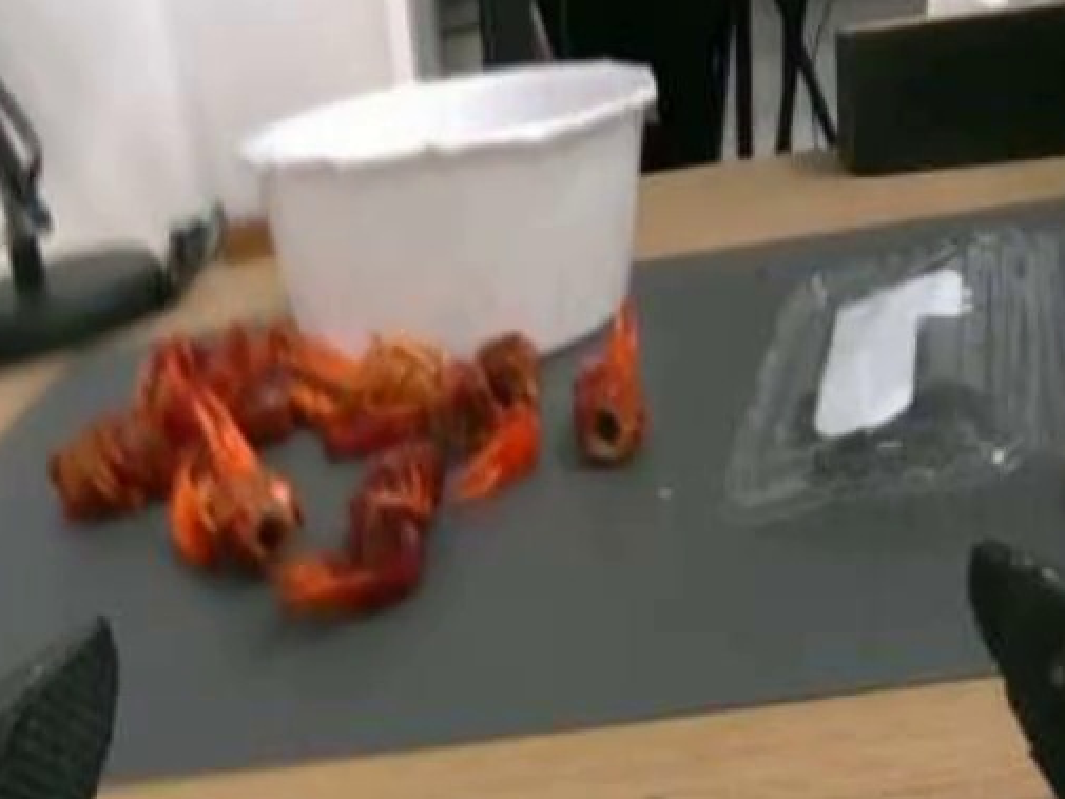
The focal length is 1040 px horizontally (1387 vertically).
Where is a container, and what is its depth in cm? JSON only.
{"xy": [454, 211], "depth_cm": 47.8}
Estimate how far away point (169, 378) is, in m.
0.49
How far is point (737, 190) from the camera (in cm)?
76.8
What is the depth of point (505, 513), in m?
0.40
